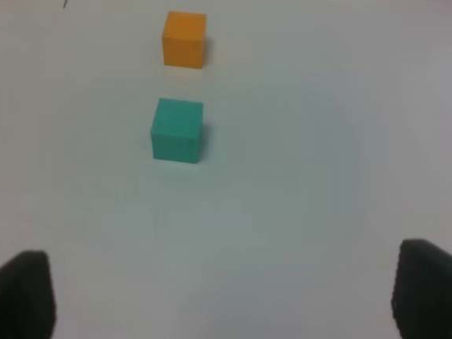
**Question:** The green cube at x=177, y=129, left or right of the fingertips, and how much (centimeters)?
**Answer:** 1.6 cm to the left.

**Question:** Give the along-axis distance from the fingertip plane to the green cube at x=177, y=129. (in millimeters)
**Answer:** ~281 mm.

